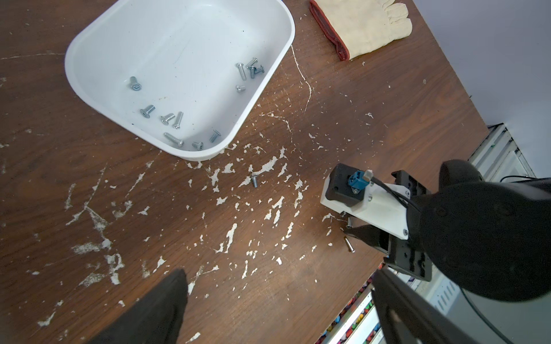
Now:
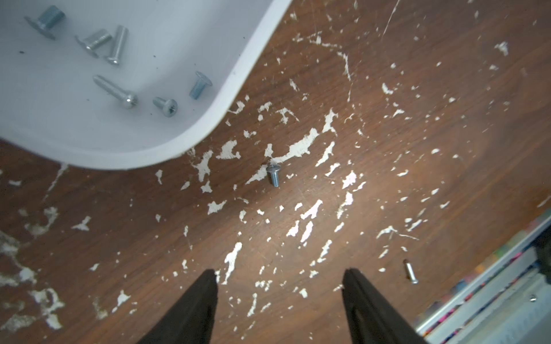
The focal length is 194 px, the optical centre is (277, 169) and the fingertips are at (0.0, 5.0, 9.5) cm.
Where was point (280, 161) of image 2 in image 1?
[257, 174]
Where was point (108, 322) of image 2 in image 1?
[150, 280]
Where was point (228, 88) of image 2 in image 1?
[233, 130]
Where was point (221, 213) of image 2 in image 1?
[224, 204]
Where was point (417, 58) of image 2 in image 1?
[324, 121]
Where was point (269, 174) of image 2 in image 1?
[251, 181]
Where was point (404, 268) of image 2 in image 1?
[345, 243]
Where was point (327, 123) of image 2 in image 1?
[281, 153]
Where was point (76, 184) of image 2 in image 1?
[145, 187]
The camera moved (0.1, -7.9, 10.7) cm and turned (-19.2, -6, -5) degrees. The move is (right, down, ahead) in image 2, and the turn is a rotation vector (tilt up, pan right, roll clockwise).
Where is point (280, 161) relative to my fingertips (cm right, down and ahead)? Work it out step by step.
Match in image 1: (257, 174)
Lens distortion: small
Corrected for the turn = (257, 174) rotated by (19.2, 6, 5) degrees = (280, 106)
Disparity in y = 106 - 161 = -55 px
Pixels from centre = 106 - 169 = -63 px
Depth = (focal length * move down - pixels from centre * move ahead) / disparity = (194 * (-7.9) - (-63) * 10.7) / (-55) = (-1532.6 - (-674.1)) / (-55) = -858.5 / (-55) = 15.6 cm
Right of the camera = (x - centre x) * depth / focal length = (280 - 277) * 15.6 / 194 = 0.2 cm
Down from the camera = (y - centre y) * depth / focal length = (161 - 169) * 15.6 / 194 = -0.6 cm
From the fingertips = (right, down, depth) - fingertips = (0.2, -0.6, 15.6) - (0.0, 5.0, 9.5) = (0.2, -5.6, 6.1) cm
Is that point where the fingertips would close? no
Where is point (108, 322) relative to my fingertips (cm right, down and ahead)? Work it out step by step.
Match in image 1: (150, 280)
Lens distortion: small
Corrected for the turn = (150, 280) rotated by (19.2, 6, 5) degrees = (184, 193)
Disparity in y = 193 - 322 = -129 px
Pixels from centre = 193 - 169 = 24 px
Depth = (focal length * move down - pixels from centre * move ahead) / disparity = (194 * (-7.9) - 24 * 10.7) / (-129) = (-1532.6 - 256.8) / (-129) = -1789.4 / (-129) = 13.9 cm
Right of the camera ~ -12.2 cm
Down from the camera ~ 10.3 cm
From the fingertips = (right, down, depth) - fingertips = (-12.2, 10.3, 13.9) - (0.0, 5.0, 9.5) = (-12.2, 5.3, 4.4) cm
Is that point where the fingertips would close? no
